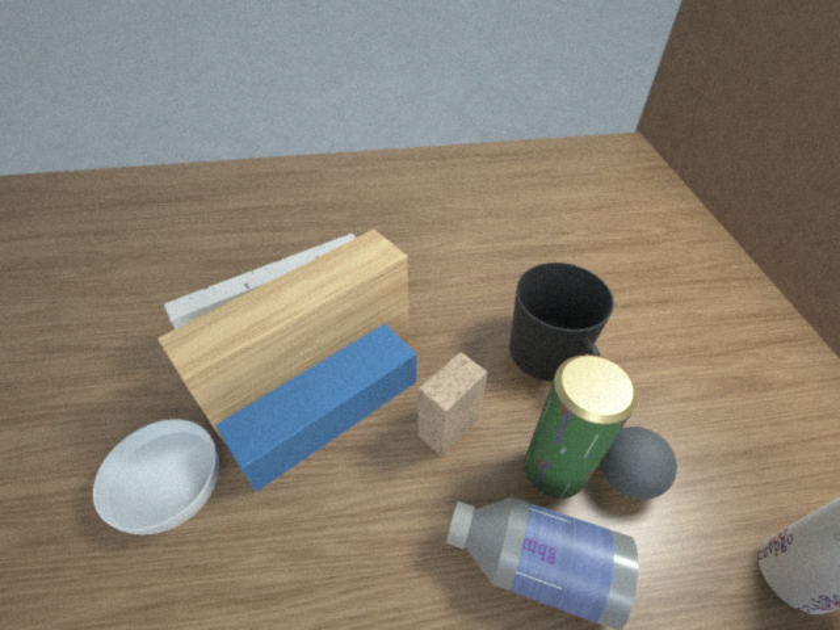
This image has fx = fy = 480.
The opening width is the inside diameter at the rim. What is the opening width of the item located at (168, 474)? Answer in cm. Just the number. 9
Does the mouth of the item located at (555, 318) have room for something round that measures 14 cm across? no
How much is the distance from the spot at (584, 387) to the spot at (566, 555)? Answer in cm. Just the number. 11
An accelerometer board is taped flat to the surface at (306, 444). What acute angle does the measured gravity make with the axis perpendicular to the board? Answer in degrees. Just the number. 90
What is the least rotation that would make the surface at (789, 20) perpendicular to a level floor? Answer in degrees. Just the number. 0
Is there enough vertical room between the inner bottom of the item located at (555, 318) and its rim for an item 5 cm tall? yes
